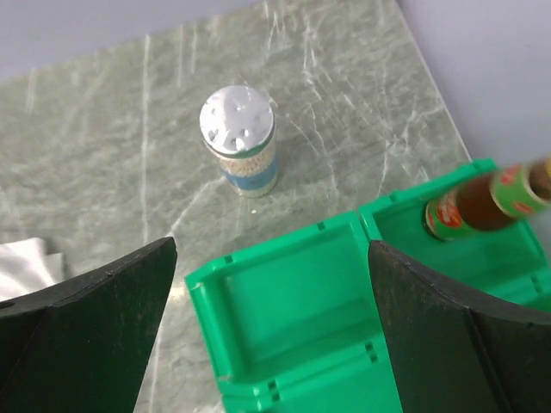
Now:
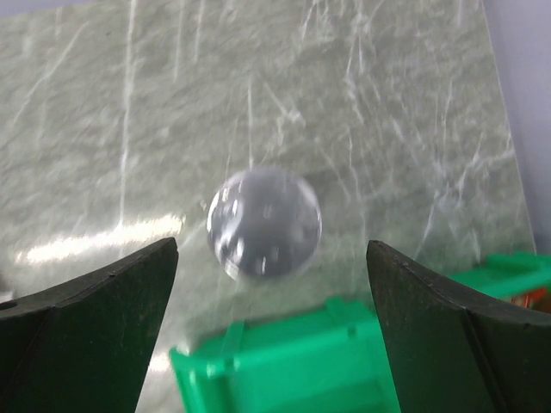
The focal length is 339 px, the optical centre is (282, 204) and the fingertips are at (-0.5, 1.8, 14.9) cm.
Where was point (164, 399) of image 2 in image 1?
[184, 329]
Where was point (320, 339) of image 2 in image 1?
[297, 233]
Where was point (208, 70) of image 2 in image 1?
[203, 77]
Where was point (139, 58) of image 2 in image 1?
[153, 75]
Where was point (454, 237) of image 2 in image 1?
[408, 175]
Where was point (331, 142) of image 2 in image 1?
[299, 115]
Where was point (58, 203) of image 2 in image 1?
[96, 182]
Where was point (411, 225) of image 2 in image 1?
[370, 170]
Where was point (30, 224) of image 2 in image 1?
[76, 200]
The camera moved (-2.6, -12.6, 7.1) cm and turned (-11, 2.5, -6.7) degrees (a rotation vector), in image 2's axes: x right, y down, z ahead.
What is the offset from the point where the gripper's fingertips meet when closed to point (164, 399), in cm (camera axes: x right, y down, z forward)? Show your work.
Match in image 1: (184, 329)
Lens distortion: small
Corrected for the turn = (184, 329) rotated by (11, -2.5, 6.7) degrees = (163, 248)
Disparity in y = 248 − 399 = -151 px
Pixels from centre = 248 − 204 = 44 px
Depth = (focal length × move down − pixels from centre × move ahead) / disparity = (339 × (-12.6) − 44 × 7.1) / (-151) = (-4271.4 − 312.4) / (-151) = -4583.8 / (-151) = 30.4 cm
Right of the camera ≈ -10.7 cm
Down from the camera ≈ 17.8 cm
From the fingertips = (right, down, depth) − fingertips = (-10.7, 17.8, 30.4) − (-0.5, 1.8, 14.9) = (-10.2, 16.0, 15.5) cm
Would the fingertips close on that exact spot? no
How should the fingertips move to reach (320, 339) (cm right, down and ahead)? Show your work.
Match in image 1: (297, 233)
Lens distortion: small
Corrected for the turn = (297, 233) rotated by (11, -2.5, 6.7) degrees = (283, 169)
Disparity in y = 169 − 339 = -170 px
Pixels from centre = 169 − 204 = -35 px
Depth = (focal length × move down − pixels from centre × move ahead) / disparity = (339 × (-12.6) − (-35) × 7.1) / (-170) = (-4271.4 − (-248.5)) / (-170) = -4022.9 / (-170) = 23.7 cm
Right of the camera = (x − centre x) × depth / focal length = (320 − 282) × 23.7 / 339 = 2.7 cm
Down from the camera = (y − centre y) × depth / focal length = (339 − 204) × 23.7 / 339 = 9.4 cm
From the fingertips = (right, down, depth) − fingertips = (2.7, 9.4, 23.7) − (-0.5, 1.8, 14.9) = (3.2, 7.6, 8.8) cm
Would the fingertips close on that exact spot? no
